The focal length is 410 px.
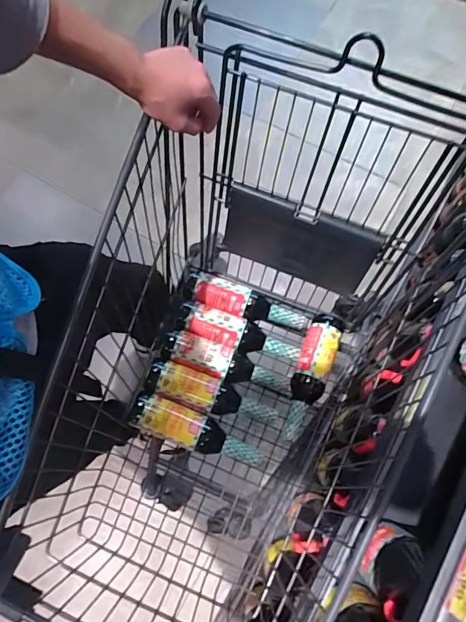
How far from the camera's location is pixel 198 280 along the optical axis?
0.854 metres

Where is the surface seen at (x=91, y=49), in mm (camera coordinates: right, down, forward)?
(-142, -262, 414)

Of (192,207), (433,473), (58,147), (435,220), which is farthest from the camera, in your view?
(58,147)

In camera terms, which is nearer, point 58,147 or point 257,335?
point 257,335

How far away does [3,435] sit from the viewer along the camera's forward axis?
403 mm

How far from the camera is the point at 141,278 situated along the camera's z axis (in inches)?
25.11

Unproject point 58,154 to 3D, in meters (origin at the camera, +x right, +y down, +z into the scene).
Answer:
(-0.678, -0.606, 1.601)

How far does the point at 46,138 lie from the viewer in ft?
5.202

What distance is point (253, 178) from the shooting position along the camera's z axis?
65.9 cm

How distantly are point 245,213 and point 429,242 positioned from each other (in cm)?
29.6

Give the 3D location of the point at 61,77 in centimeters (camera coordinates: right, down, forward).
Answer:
(-59.6, -81.4, 143.8)

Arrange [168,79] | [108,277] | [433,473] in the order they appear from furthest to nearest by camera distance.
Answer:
1. [433,473]
2. [108,277]
3. [168,79]

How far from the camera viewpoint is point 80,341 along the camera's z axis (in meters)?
0.508

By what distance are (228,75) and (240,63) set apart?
0.030 metres

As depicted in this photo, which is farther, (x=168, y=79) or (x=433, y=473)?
(x=433, y=473)

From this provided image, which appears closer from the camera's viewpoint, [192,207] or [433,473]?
[433,473]

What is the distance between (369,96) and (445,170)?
138 millimetres

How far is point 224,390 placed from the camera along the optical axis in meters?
0.784

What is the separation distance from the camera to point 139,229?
58.8 cm

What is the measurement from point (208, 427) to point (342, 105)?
55.5 centimetres

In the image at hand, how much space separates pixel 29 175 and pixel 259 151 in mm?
1383

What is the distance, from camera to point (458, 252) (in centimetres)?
63.4

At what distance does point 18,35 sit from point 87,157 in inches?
51.24
